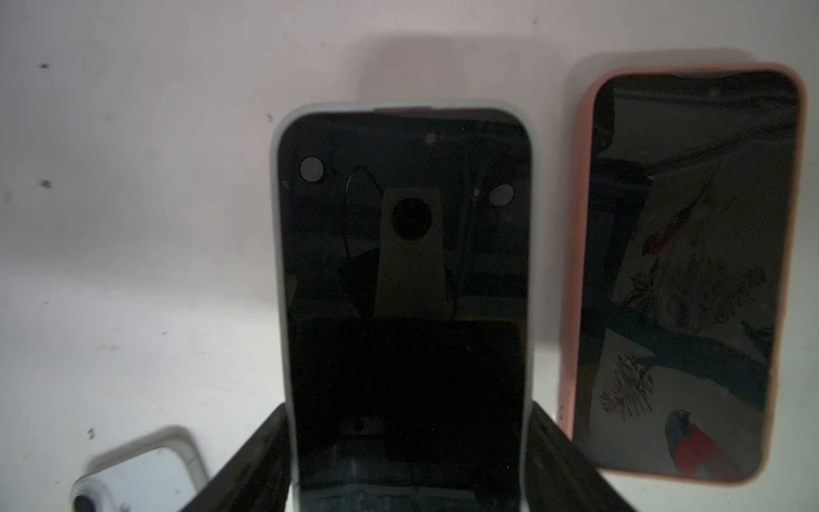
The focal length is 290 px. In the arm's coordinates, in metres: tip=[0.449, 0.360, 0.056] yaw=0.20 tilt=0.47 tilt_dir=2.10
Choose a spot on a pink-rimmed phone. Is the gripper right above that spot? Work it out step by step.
Pink-rimmed phone: pixel (683, 274)
Spot straight below the gripper: (405, 416)
Error right in the image ≈ 0.102 m
Error up in the image ≈ 0.042 m
Image right, in the arm's axes = (cos(yaw), sin(yaw)) = (cos(0.20), sin(0.20)) = (0.980, 0.199)
Image up, in the arm's axes = (-sin(yaw), cos(yaw)) = (-0.199, 0.980)
Move = error right × image right + error up × image up = 0.102 × (0.980, 0.199) + 0.042 × (-0.199, 0.980) = (0.092, 0.061) m
Goal = tip + move = (0.449, 0.360) + (0.092, 0.061) = (0.541, 0.421) m
Distance to move = √(0.092² + 0.061²) = 0.110 m
Lined up (within 0.02 m)? 0.110 ≥ 0.02, so no
